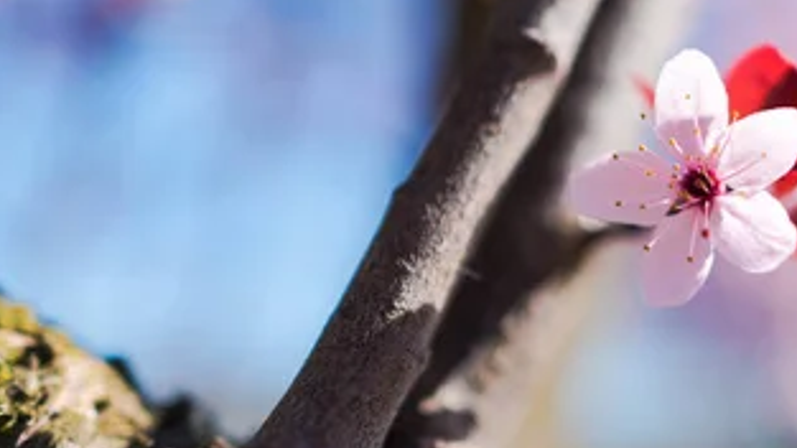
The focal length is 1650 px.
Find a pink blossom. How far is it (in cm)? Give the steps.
Location: (698, 184)
Opposite edges: (653, 304), (721, 80)
Size in pixels = √((721 − 653)² + (304 − 80)²) = 234 px
Physical size ≈ 2.3 cm
Distance from the camera = focal length × physical size / size in pixels = 1650 × 2.3 / 234 = 16.2 cm
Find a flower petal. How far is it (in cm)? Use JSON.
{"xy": [691, 105], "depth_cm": 15.7}
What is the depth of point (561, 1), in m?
0.17
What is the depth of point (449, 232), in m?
0.15
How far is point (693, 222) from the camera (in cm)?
16.1
